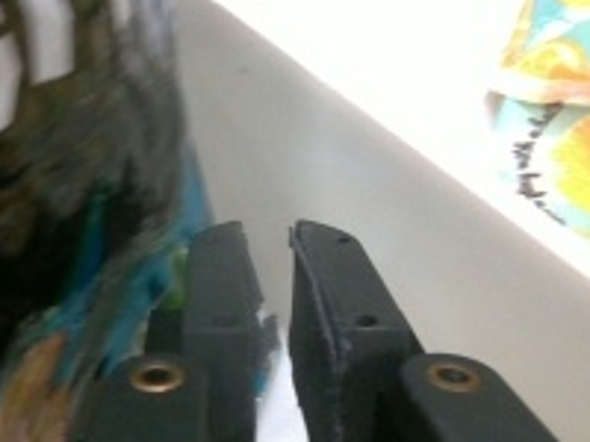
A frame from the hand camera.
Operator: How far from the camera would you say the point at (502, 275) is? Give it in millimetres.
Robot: Close to 115 millimetres.
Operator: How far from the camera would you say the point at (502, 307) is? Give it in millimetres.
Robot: Close to 119 millimetres.
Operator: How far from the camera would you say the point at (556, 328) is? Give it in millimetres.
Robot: Close to 113 millimetres.
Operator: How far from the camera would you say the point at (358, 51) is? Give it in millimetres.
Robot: Close to 253 millimetres.
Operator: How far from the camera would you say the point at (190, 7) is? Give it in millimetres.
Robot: Close to 133 millimetres.
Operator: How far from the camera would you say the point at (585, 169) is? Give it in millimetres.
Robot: Close to 194 millimetres.
